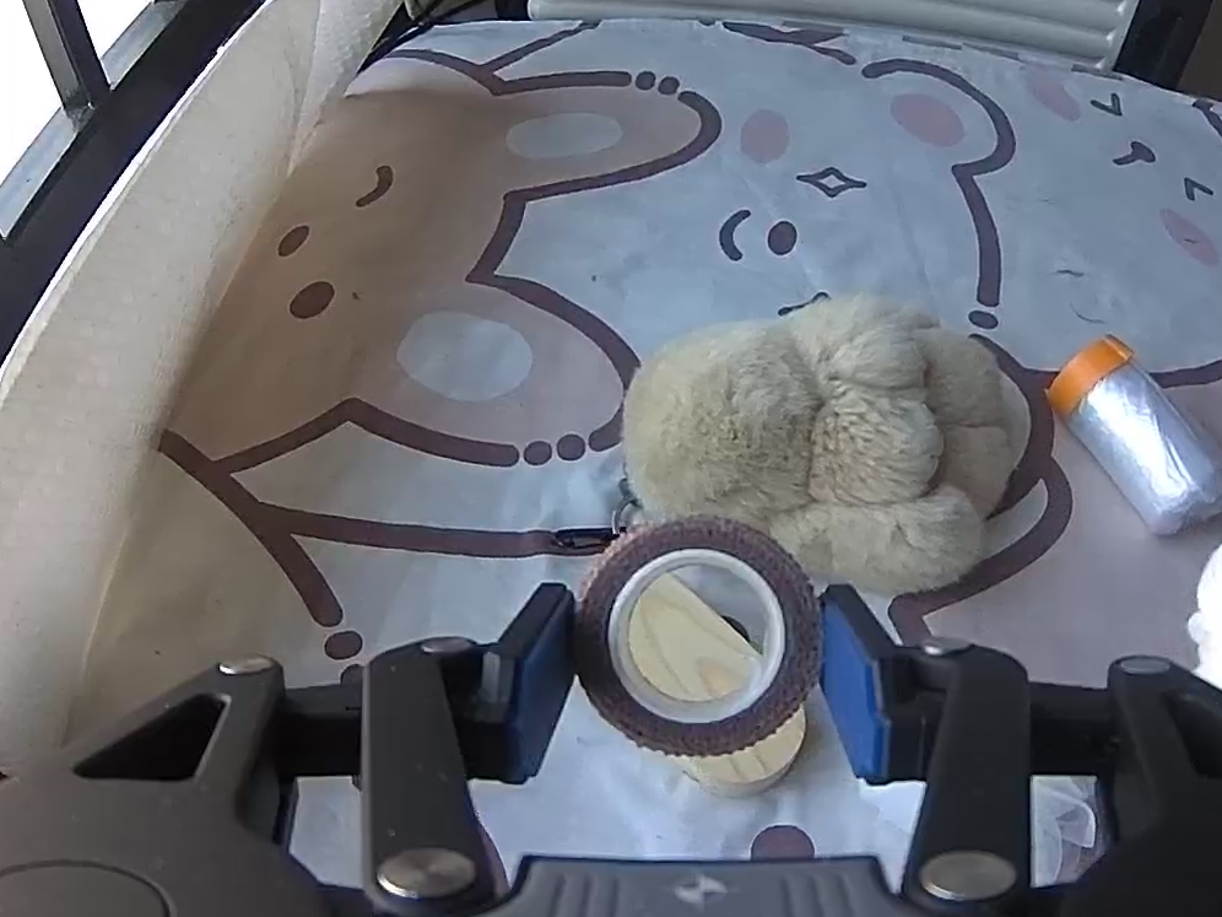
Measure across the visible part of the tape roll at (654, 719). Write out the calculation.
Actual size ≈ 3.8 cm
Edges: (698, 517), (698, 755)
Size in pixels = 755 − 517 = 238 px
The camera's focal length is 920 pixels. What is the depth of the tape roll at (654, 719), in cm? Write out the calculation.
Distance = focal length × actual size / size in pixels = 920 × 3.8 / 238 = 14.7 cm
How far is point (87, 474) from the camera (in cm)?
26.7
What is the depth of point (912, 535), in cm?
31.2
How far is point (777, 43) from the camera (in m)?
0.563
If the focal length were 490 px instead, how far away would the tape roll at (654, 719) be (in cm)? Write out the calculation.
Distance = focal length × actual size / size in pixels = 490 × 3.8 / 238 = 7.8 cm
